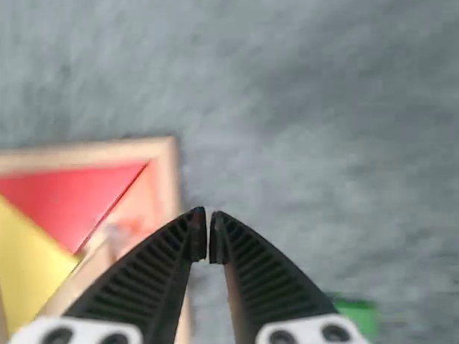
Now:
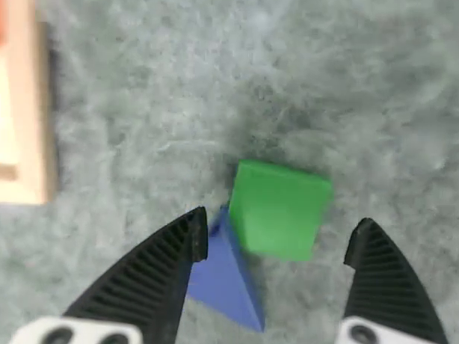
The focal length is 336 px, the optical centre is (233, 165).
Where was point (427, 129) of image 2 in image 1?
[448, 262]
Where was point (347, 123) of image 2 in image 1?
[391, 266]
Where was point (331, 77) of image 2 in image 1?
[373, 238]
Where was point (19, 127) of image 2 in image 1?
hidden
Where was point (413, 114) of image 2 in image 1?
[435, 254]
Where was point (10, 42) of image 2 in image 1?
hidden
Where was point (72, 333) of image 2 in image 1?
on the gripper
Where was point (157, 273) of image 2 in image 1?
on the gripper
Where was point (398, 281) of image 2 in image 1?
on the gripper
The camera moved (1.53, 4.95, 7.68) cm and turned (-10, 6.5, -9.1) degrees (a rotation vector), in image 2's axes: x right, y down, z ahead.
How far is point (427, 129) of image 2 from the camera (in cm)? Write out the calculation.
Match in image 1: (448, 262)
Lens distortion: small
Corrected for the turn = (448, 262) rotated by (10, -6.5, 9.1) degrees = (379, 224)
Parallax in y = 224 − 129 = 95 px
Pixels from centre = 224 − 165 = 59 px
Depth = (focal length × move down − pixels from centre × move ahead) ÷ parallax = (336 × 4.95 − 59 × 7.68) ÷ 95 = (1663.2 − 453.12) ÷ 95 = 1210.08 ÷ 95 = 12.7 cm
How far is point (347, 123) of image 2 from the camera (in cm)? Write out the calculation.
Match in image 1: (391, 266)
Lens distortion: small
Corrected for the turn = (391, 266) rotated by (10, -6.5, 9.1) degrees = (330, 221)
Parallax in y = 221 − 123 = 98 px
Pixels from centre = 221 − 165 = 56 px
Depth = (focal length × move down − pixels from centre × move ahead) ÷ parallax = (336 × 4.95 − 56 × 7.68) ÷ 98 = (1663.2 − 430.08) ÷ 98 = 1233.12 ÷ 98 = 12.6 cm
